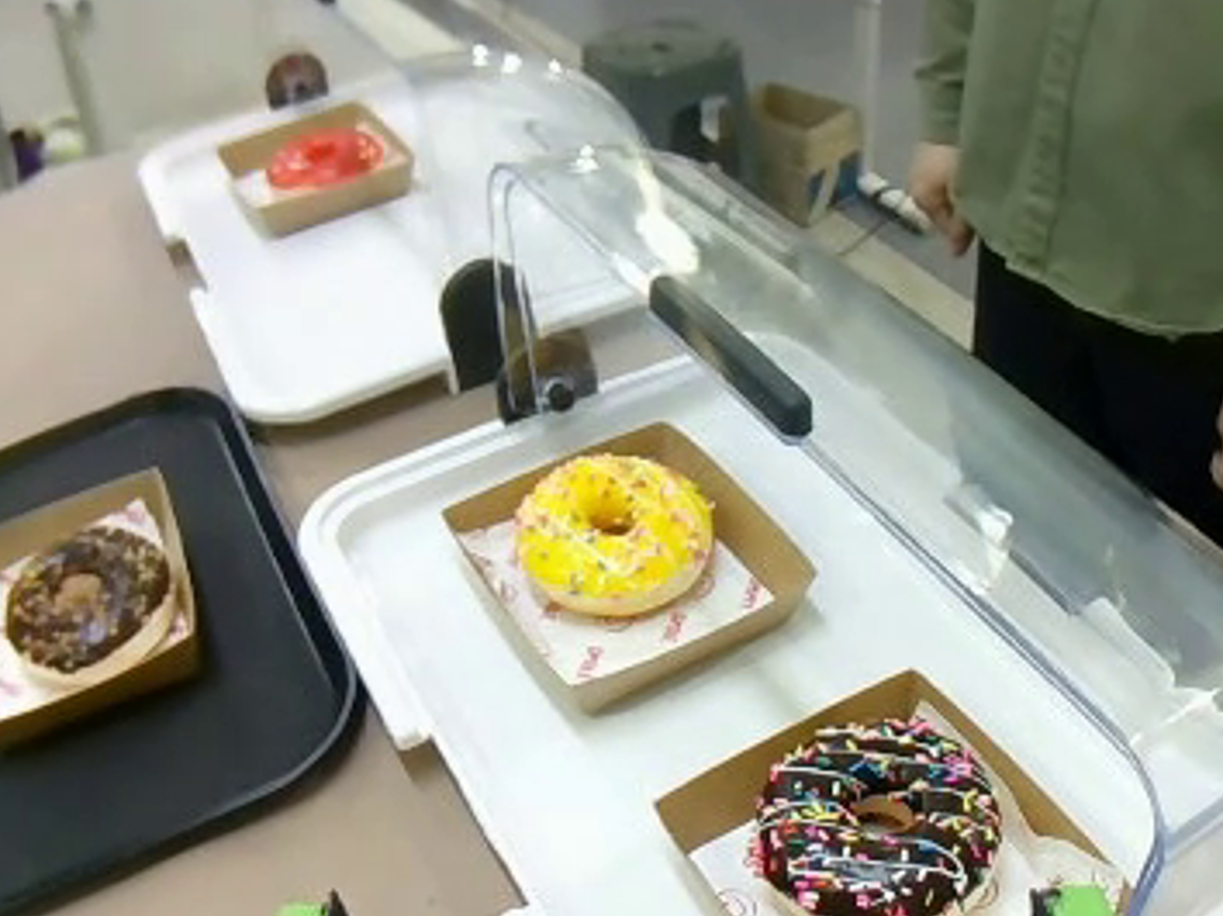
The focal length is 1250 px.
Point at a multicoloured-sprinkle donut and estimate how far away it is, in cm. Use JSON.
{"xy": [882, 814], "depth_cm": 45.4}
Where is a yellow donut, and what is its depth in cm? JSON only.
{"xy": [613, 534], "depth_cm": 59.6}
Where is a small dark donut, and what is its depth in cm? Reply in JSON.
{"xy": [98, 585], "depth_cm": 56.6}
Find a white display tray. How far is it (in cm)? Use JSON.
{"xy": [323, 319], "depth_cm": 77.1}
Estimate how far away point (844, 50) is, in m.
2.605
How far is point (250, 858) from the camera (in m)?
0.487
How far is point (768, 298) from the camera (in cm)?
50.7
